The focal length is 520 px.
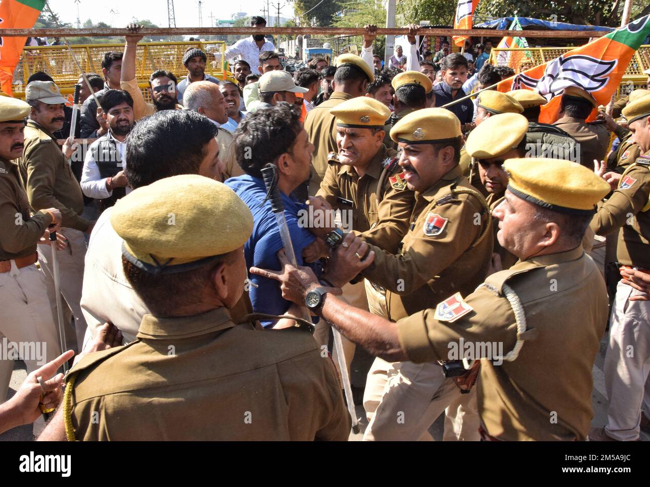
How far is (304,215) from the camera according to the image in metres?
2.63

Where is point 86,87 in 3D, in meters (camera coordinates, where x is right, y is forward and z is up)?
(-3.32, 7.18, 2.18)

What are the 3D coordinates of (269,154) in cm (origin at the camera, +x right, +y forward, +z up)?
(-28, 255, 44)

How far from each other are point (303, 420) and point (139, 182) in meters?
1.32

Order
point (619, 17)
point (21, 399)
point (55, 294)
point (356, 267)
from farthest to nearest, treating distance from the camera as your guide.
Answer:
point (619, 17) → point (55, 294) → point (356, 267) → point (21, 399)

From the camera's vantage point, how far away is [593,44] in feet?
16.4

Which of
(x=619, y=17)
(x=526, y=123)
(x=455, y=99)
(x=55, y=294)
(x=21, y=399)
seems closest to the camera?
(x=21, y=399)

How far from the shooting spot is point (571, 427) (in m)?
2.09

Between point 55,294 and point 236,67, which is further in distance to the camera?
point 236,67

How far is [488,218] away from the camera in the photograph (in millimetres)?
2856

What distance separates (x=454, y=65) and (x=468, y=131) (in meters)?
1.79

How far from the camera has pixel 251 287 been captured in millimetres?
2539

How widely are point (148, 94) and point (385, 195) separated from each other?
6764mm

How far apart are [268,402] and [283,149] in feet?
4.67

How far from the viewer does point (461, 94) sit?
837 centimetres

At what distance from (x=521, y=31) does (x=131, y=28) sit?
433 cm

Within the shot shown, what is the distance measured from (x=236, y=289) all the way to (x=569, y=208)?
4.27ft

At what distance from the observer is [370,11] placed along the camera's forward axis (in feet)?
156

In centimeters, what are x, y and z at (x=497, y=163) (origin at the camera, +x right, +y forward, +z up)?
(108, 323, 50)

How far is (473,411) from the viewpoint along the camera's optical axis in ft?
10.5

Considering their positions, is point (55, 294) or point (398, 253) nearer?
point (398, 253)

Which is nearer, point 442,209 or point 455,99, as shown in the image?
point 442,209

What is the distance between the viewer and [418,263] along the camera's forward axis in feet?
8.92
